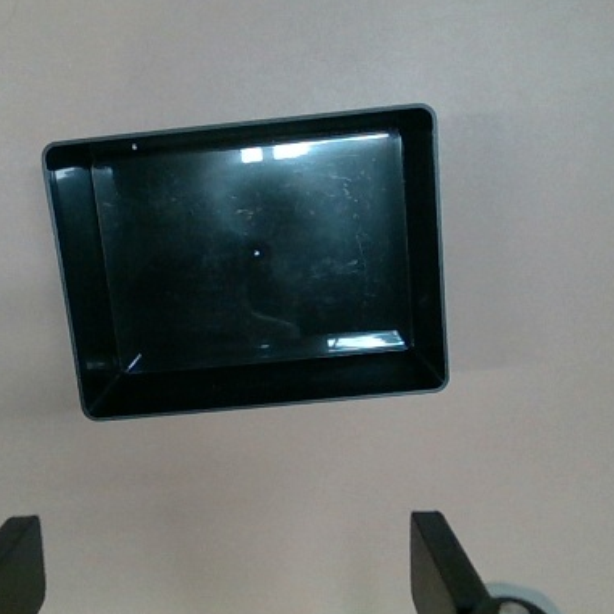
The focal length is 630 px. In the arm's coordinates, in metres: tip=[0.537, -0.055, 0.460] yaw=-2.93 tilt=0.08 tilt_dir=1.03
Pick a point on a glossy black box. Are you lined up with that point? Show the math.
Glossy black box: pixel (252, 265)
Spot straight below the gripper: (278, 277)
Offset right in the picture ≈ -0.025 m
Offset up in the picture ≈ 0.013 m
Picture right, in the arm's axes = (cos(yaw), sin(yaw)) = (cos(-2.93), sin(-2.93)) = (-0.978, -0.210)
Picture up, in the arm's axes = (-sin(yaw), cos(yaw)) = (0.210, -0.978)
Move = offset right × picture right + offset up × picture up = -0.025 × (-0.978, -0.210) + 0.013 × (0.210, -0.978) = (0.027, -0.007) m
Target = tip + move = (0.537, -0.055) + (0.027, -0.007) = (0.564, -0.062) m
Distance to move = √(0.027² + (-0.007)²) = 0.028 m
Lined up (within 0.02 m)? 0.028 ≥ 0.02, so no
